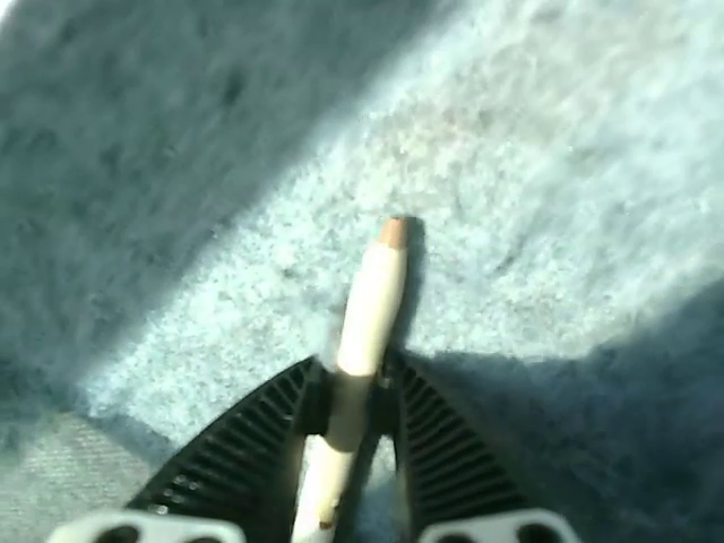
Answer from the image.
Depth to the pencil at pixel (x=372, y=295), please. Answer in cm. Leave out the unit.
10.8

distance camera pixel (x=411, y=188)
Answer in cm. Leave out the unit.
10.7

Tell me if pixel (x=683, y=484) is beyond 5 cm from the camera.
Yes.

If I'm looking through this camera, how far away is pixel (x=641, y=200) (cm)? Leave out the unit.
10.0

